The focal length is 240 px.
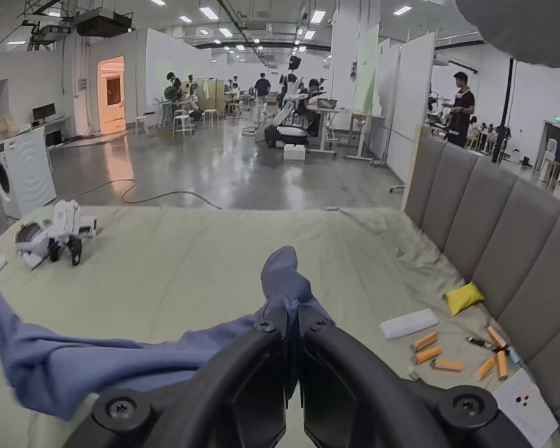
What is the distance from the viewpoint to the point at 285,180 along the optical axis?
262.8 centimetres

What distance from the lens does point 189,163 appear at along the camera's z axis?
3.09 m

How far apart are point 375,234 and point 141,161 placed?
11.842 feet

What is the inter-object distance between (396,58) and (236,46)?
5.01 metres

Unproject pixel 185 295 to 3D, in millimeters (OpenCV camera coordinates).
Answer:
(-241, 183, 568)

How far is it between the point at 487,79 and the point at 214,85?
8218 millimetres

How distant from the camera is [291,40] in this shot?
5585mm

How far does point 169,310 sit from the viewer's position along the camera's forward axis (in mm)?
524

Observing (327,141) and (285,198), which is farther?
(327,141)

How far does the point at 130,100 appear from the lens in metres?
5.27

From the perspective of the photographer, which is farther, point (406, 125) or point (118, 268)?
point (406, 125)

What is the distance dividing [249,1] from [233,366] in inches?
320.84

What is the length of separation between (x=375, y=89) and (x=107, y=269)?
3.65 meters

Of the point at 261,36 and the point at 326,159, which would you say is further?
the point at 261,36

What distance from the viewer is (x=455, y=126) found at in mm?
2679

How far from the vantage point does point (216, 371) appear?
2.46 inches

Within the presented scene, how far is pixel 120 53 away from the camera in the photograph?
459.4 cm

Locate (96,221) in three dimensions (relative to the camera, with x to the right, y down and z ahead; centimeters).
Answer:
(-78.3, 0.4, 83.8)

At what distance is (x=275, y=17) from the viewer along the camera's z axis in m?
5.24

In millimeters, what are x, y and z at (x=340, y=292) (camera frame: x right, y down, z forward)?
(151, 177, 588)

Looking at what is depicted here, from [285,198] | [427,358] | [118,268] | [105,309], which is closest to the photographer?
[427,358]

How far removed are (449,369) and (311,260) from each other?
47.3 centimetres

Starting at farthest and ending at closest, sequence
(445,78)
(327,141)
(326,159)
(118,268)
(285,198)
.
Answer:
(445,78)
(327,141)
(326,159)
(285,198)
(118,268)
